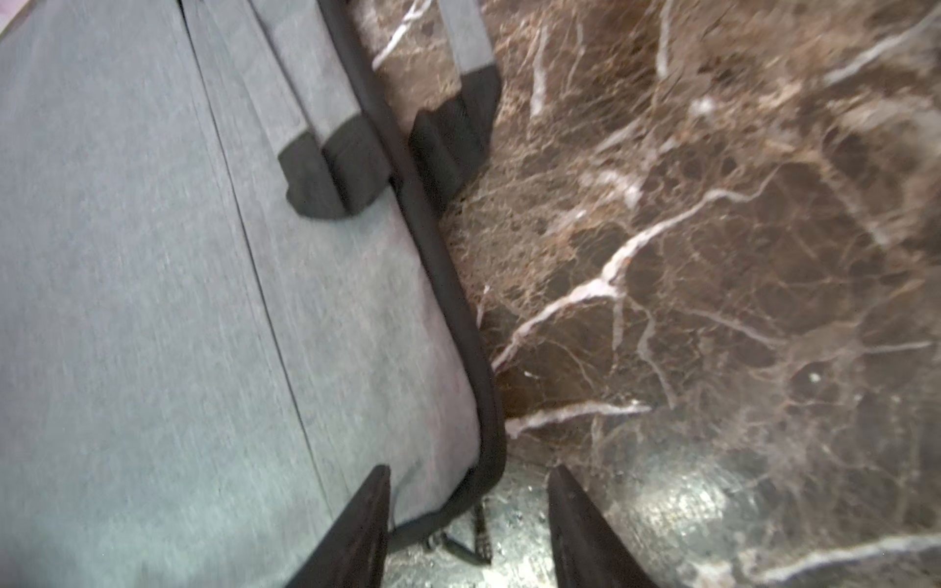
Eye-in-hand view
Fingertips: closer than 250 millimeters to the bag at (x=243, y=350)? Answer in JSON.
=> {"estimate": true}
